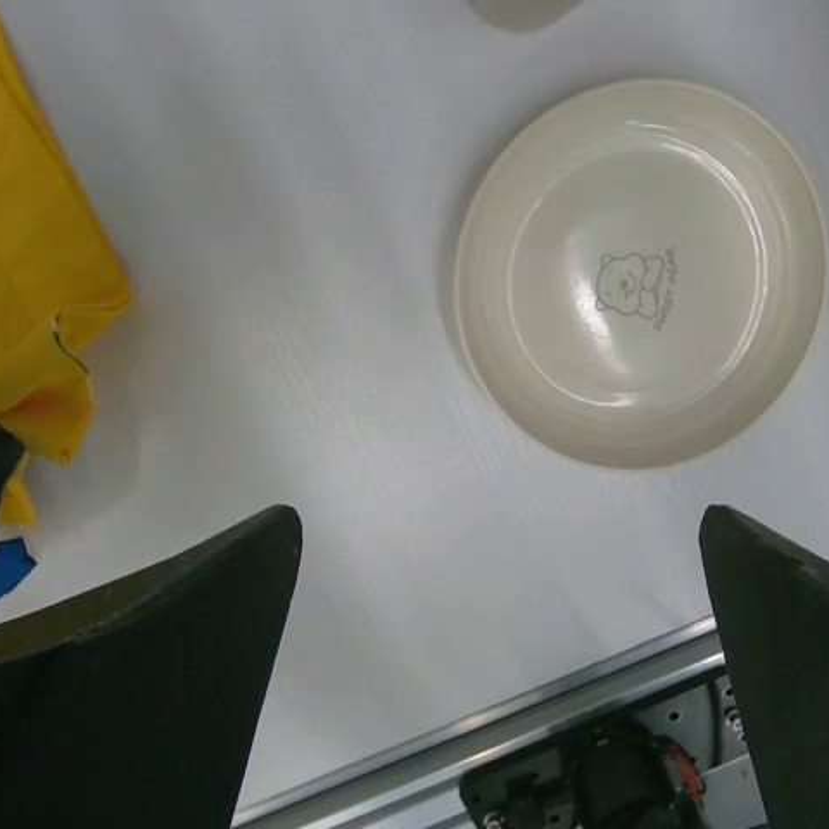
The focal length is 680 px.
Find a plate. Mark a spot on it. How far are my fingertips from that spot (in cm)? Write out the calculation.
Where the fingertips would meet: at (497, 512), depth ~ 14.9 cm
Plate: at (643, 277), depth ~ 36.6 cm
Ahead = object depth - fingertip depth = 36.6 - 14.9 = 21.7 cm
Right of the fingertips ~ 7.3 cm
Down from the fingertips ~ -9.8 cm
Distance = sqrt(ahead**2 + right**2 + down**2) = sqrt(21.7**2 + 7.3**2 + (-9.8)**2) = 24.9 cm
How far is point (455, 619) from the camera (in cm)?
41.4
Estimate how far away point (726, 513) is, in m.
0.14
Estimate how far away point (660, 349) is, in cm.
37.9
